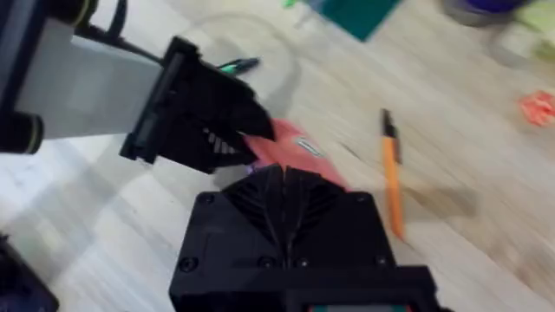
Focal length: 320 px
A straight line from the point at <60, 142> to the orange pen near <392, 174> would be 0.43 m long.
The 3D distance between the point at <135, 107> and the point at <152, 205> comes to 0.21 m.
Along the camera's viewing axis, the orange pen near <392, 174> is 0.35 m out.
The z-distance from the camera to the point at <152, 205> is 0.40 m.
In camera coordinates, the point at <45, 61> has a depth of 0.14 m.
